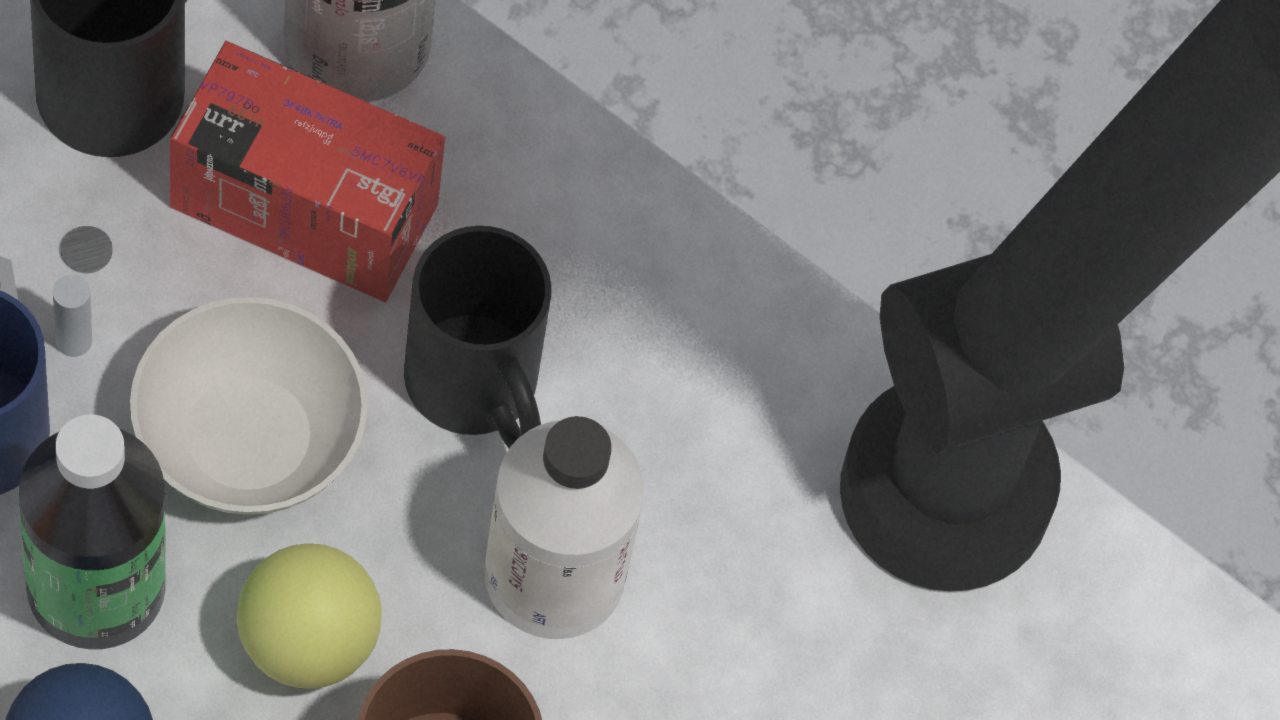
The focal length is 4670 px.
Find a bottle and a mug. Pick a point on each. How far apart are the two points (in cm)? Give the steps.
Bottle: at (93, 534), depth ≈ 208.2 cm
Mug: at (477, 332), depth ≈ 227.2 cm
Gap across the image ≈ 18.8 cm
Depth gap = 227.2 - 208.2 = 19.0 cm
Straight-line distance = sqrt(gap across the image^2 + depth gap^2) = sqrt(18.8^2 + 19.0^2) = 26.7 cm
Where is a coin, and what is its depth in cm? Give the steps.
Pixel: (86, 249)
Edge pixels: (61, 249), (112, 249)
Size in pixels = 112 - 61 = 51 px
Actual size ≈ 2.5 cm
Distance = focal length * actual size / size in pixels = 4670 * 2.5 / 51 = 228.9 cm
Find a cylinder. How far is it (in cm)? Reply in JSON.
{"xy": [72, 315], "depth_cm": 221.1}
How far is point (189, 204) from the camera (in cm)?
227.8
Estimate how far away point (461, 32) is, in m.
2.347
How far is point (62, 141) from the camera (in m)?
2.300
